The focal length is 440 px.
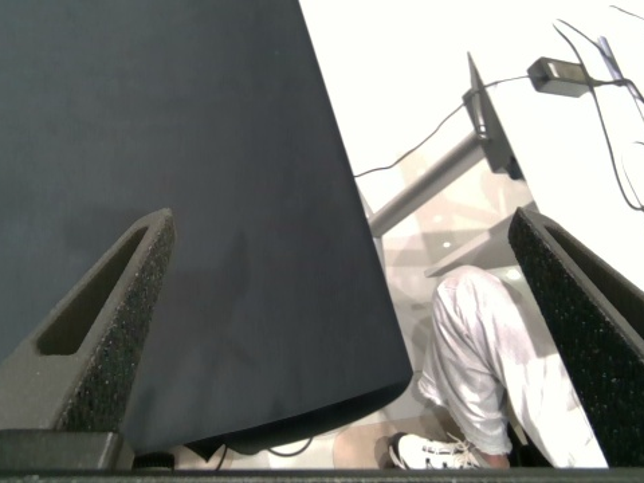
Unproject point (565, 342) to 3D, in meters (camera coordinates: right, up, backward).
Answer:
(0.055, -0.023, -0.101)

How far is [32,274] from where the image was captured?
1.039 ft

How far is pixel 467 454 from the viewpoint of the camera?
106.2 centimetres

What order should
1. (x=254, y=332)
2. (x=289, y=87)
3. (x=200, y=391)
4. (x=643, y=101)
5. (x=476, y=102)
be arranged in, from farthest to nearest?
1. (x=643, y=101)
2. (x=476, y=102)
3. (x=289, y=87)
4. (x=254, y=332)
5. (x=200, y=391)

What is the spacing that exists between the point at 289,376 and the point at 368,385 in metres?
0.07

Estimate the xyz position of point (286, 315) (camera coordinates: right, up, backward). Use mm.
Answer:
(-32, -66, -386)

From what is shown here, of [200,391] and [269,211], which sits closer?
[200,391]

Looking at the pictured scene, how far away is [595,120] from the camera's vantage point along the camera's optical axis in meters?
0.76

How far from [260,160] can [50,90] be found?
7.76 inches

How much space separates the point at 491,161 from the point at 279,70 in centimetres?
44.1

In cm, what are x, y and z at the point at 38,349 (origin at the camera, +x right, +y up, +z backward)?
(-5.1, -2.0, -7.6)

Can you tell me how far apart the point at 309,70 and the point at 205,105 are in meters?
0.14

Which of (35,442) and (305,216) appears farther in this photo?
(305,216)

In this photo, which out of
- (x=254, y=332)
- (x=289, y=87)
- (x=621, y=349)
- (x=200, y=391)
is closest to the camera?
(x=621, y=349)

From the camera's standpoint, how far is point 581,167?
0.70m

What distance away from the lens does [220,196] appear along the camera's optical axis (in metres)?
0.40

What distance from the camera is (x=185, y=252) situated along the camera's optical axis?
14.61 inches

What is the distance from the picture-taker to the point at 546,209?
64.4 centimetres

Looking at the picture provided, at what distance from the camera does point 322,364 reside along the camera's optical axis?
0.38 m

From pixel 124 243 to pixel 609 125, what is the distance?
2.912ft

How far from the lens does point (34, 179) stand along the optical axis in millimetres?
342

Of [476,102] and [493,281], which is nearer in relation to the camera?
[476,102]

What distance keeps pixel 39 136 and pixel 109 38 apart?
0.13 metres
